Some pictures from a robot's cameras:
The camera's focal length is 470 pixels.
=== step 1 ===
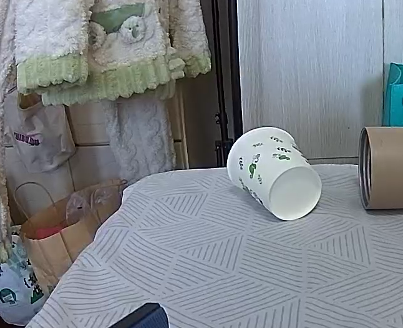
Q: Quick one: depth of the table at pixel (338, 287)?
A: The depth is 291 millimeters.
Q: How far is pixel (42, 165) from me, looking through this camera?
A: It's 1348 millimeters away.
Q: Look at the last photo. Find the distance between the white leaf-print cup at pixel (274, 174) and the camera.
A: The white leaf-print cup at pixel (274, 174) sits about 387 millimeters away.
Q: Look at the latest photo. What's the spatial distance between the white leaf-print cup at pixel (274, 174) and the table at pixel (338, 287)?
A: About 124 millimeters apart.
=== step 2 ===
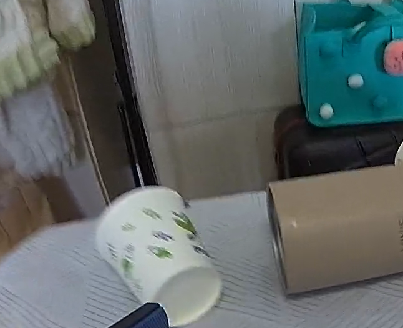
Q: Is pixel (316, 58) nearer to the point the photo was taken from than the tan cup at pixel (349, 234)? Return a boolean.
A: False
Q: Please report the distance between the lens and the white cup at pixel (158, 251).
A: 288 millimeters.
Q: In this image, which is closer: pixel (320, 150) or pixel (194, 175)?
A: pixel (320, 150)
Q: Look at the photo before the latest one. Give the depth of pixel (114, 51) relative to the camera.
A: It's roughly 785 millimeters from the lens.
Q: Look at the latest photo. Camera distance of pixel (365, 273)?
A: Estimated at 281 millimeters.
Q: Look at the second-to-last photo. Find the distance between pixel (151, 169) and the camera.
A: That's 1160 millimeters.
